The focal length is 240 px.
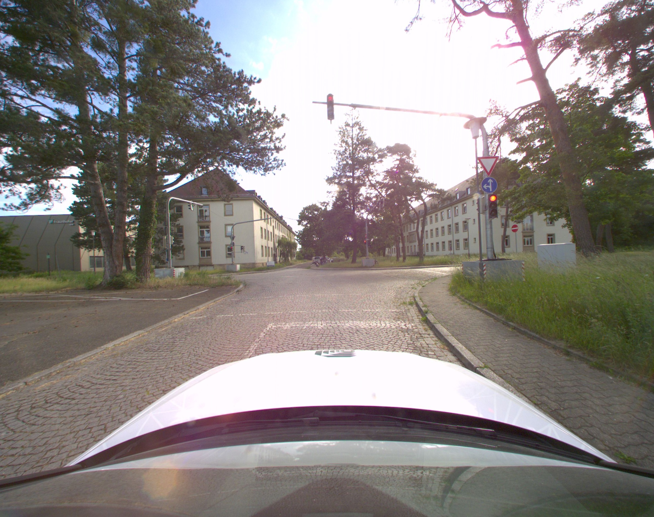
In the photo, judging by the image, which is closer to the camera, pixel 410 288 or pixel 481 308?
pixel 481 308

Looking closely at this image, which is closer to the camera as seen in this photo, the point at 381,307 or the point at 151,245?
the point at 381,307

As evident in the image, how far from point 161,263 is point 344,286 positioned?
33.7 metres

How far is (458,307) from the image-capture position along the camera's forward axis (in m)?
6.50

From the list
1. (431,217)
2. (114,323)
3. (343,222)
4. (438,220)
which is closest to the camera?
(114,323)

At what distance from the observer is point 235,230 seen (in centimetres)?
4139

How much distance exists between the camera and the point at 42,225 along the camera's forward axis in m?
40.2

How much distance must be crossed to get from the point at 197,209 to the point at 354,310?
139 ft

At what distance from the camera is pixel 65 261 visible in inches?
1585

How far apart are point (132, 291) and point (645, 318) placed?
54.6ft

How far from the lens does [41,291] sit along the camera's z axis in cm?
1312

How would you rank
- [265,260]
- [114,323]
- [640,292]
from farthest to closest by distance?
[265,260], [114,323], [640,292]

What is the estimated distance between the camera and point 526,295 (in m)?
5.22

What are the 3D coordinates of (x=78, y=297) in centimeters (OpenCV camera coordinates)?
(-1118, 176, 1080)

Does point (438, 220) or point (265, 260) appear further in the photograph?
point (438, 220)

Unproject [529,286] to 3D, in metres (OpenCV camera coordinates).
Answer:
(4.45, 0.64, 5.50)

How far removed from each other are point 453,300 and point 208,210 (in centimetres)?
4250

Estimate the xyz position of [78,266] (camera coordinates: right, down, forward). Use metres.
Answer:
(-41.67, 1.62, 40.32)

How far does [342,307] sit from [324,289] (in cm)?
414

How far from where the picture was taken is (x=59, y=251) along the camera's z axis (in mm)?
40212

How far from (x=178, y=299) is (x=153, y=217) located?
8250mm

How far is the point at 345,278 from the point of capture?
17.2 meters

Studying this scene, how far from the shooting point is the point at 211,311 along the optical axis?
7.75 m
